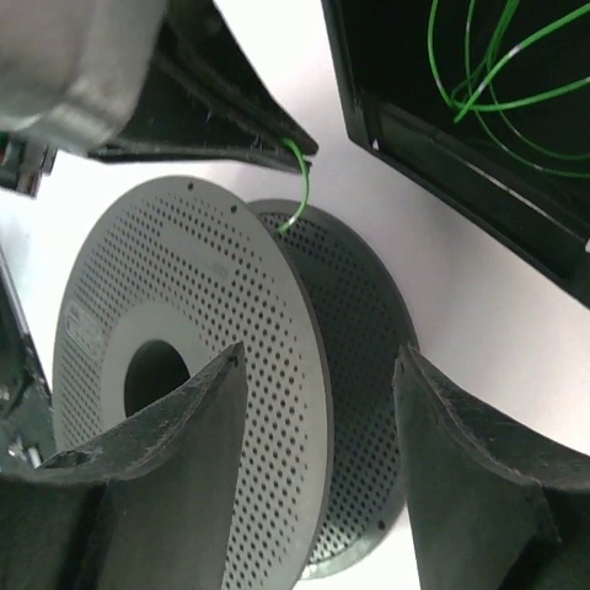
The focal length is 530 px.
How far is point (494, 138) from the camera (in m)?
0.20
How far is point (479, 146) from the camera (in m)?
0.20
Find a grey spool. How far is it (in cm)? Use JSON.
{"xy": [353, 289], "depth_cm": 24.2}
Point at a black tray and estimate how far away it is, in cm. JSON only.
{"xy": [545, 214], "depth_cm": 15.2}
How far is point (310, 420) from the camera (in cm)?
17.3
